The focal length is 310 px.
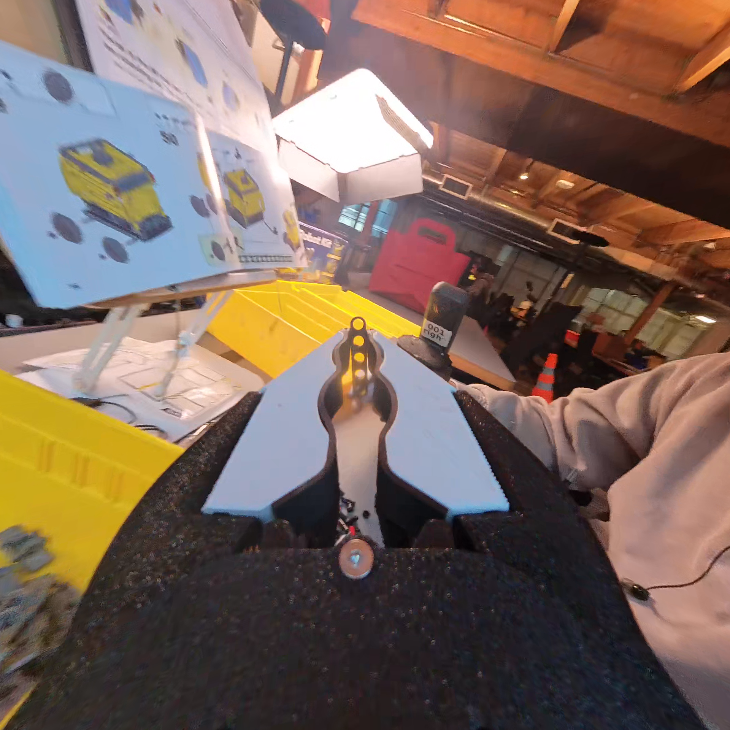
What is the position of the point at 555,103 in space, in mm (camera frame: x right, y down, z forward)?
(1973, -2714, 3176)

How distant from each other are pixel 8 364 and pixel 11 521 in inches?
8.33

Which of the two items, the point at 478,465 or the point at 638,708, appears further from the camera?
the point at 478,465

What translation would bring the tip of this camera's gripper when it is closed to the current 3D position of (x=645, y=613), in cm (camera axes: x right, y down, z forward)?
(27.0, 25.3, 14.2)

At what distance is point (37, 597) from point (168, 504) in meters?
0.20

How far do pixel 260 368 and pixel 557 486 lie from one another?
19.08 inches

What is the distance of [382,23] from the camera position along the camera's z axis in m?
3.23

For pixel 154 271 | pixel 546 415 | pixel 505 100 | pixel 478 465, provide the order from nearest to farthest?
pixel 478 465 → pixel 154 271 → pixel 546 415 → pixel 505 100

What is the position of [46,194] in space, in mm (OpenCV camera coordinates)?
(-172, -92, 165)

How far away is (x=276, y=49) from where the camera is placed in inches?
165.05

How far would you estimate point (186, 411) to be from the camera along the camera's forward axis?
33.6 centimetres

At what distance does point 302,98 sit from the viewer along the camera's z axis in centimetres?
52.5

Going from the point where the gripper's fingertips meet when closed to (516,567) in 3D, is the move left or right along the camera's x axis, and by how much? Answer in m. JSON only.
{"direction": "right", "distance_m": 0.027}

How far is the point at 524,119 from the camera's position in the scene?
3.31 m

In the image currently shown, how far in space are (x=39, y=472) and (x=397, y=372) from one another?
239mm

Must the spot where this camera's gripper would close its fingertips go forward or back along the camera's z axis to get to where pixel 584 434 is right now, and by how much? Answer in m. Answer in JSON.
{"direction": "forward", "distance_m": 0.280}

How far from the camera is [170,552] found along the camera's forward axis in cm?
5.6

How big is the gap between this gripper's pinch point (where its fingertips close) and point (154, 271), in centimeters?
16.6

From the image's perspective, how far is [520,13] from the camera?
116.04 inches

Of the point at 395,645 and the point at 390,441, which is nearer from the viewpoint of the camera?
the point at 395,645

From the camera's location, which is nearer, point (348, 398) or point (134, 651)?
point (134, 651)

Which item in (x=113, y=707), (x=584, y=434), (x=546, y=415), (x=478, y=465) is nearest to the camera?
(x=113, y=707)

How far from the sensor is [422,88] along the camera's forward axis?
3.49 m

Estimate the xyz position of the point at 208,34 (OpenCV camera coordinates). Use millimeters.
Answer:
(-160, -338, 313)

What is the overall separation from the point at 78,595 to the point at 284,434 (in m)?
0.22

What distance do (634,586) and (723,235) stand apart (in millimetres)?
6449

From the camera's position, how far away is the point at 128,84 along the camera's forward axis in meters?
0.21
